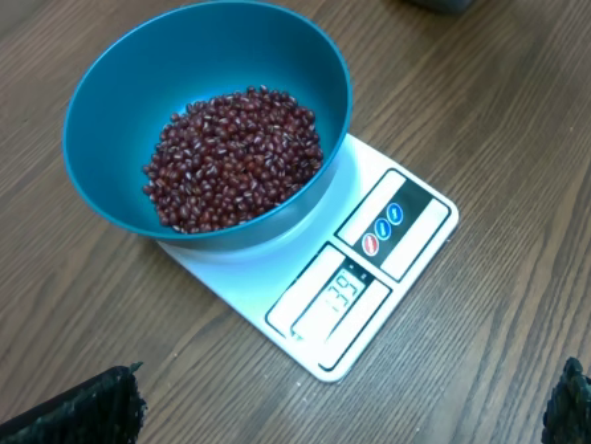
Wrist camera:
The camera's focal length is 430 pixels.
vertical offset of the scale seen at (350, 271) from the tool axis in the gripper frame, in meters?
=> The gripper should go 0.07 metres down.
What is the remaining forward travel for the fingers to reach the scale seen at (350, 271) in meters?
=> Estimated 0.18 metres.
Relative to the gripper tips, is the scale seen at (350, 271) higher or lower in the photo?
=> In the photo, the scale seen at (350, 271) appears higher than the gripper tips.
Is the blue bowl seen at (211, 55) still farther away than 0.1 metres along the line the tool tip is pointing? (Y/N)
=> Y.
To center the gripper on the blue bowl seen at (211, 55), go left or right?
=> Left for the blue bowl seen at (211, 55).
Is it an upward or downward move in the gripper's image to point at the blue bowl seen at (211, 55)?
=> In the picture, up.
